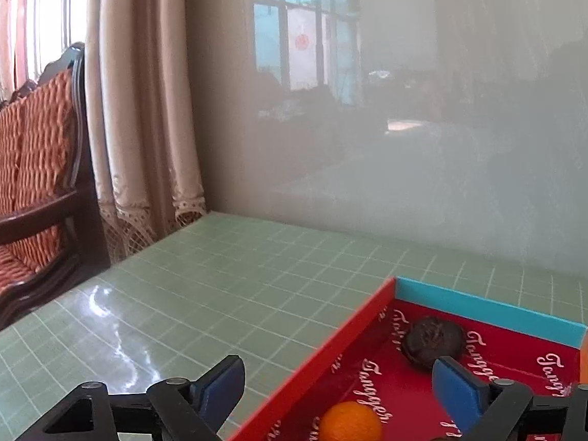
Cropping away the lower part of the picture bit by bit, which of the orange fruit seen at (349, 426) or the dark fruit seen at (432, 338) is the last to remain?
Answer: The dark fruit.
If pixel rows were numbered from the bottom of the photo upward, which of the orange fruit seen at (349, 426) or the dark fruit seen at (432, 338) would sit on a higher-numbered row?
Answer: The dark fruit.
